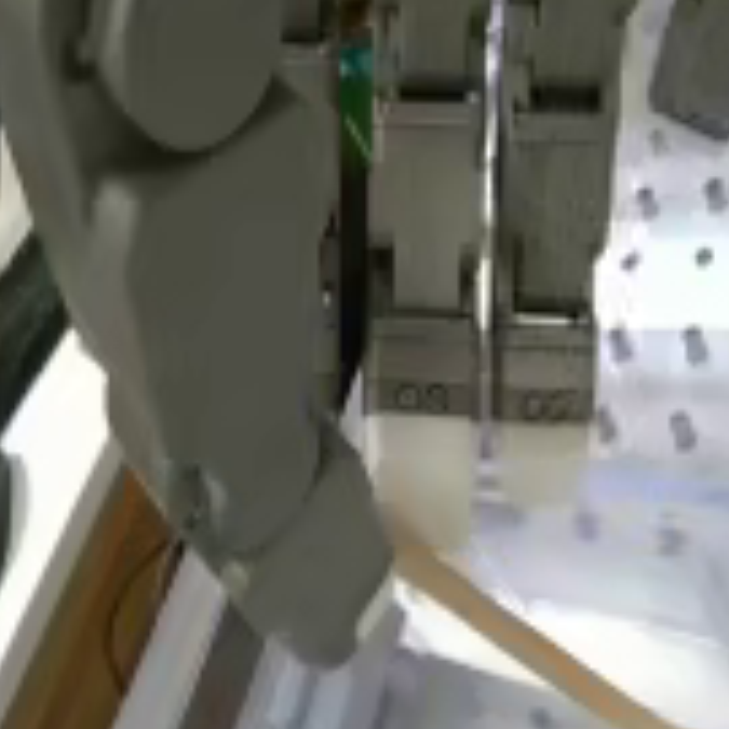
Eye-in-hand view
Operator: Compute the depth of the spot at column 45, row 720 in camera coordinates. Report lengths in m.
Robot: 1.635 metres
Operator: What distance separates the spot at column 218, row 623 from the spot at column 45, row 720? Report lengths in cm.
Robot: 162.4 centimetres
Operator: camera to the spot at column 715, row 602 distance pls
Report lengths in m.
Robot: 0.197 metres
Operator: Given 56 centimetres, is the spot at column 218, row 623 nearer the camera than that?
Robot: yes
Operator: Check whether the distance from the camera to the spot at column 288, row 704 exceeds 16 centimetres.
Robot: yes
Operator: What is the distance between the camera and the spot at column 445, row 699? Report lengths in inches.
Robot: 9.1 inches
